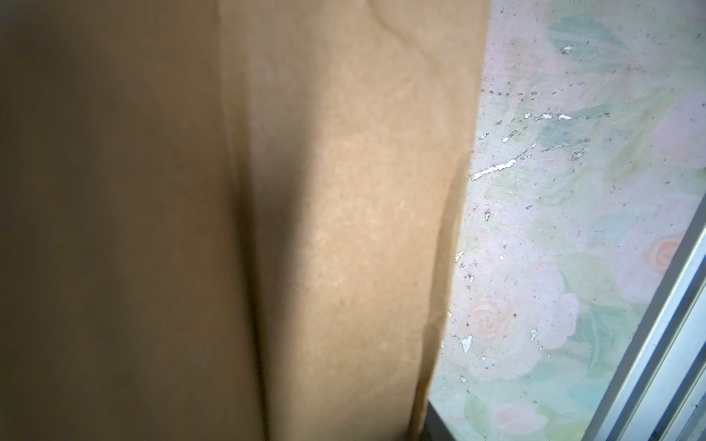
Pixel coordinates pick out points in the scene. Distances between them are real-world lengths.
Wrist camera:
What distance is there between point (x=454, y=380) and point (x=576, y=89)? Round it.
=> Straight-line distance, point (x=454, y=380) to point (x=576, y=89): 9 inches.
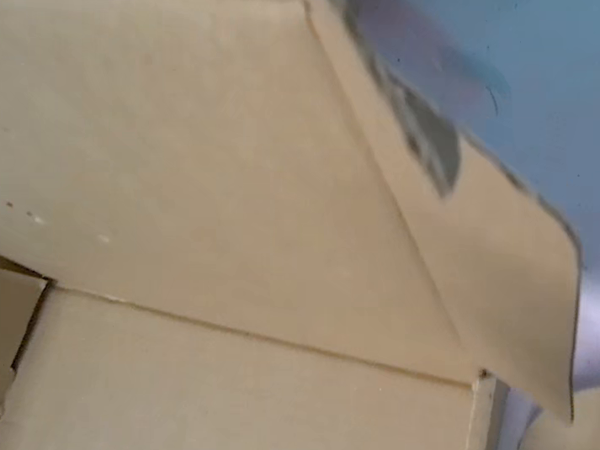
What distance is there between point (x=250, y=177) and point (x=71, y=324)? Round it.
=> Straight-line distance, point (x=250, y=177) to point (x=71, y=324): 11 inches.
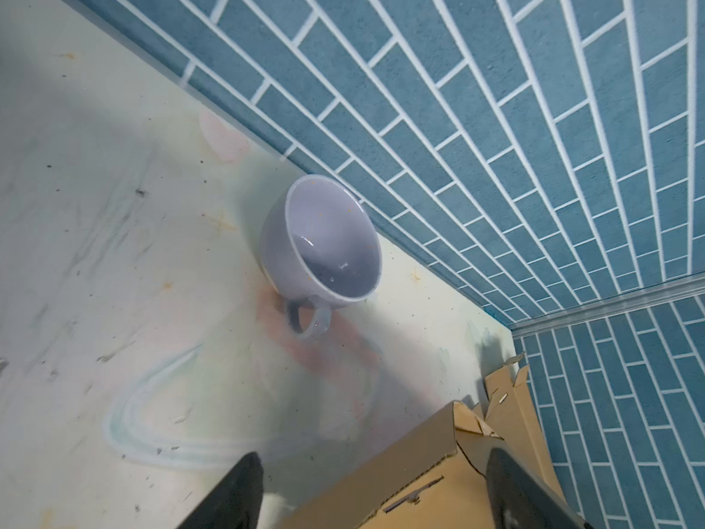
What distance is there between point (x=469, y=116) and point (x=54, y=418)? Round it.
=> Straight-line distance, point (x=469, y=116) to point (x=54, y=418): 17 inches.
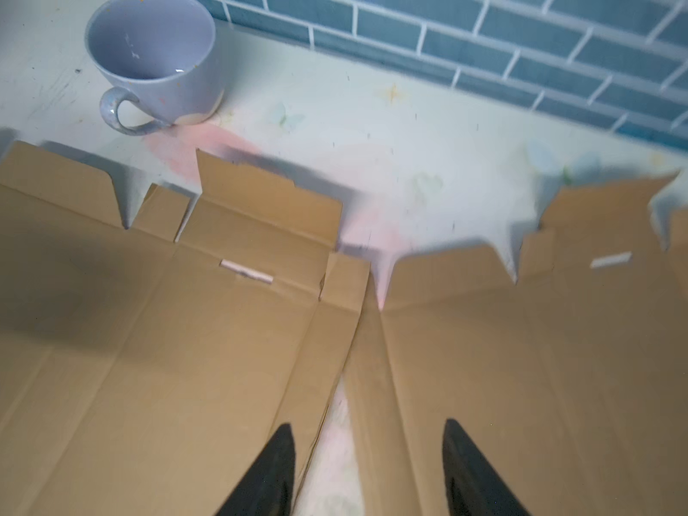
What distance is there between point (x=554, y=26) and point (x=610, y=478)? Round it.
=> Straight-line distance, point (x=554, y=26) to point (x=610, y=478): 18 inches.
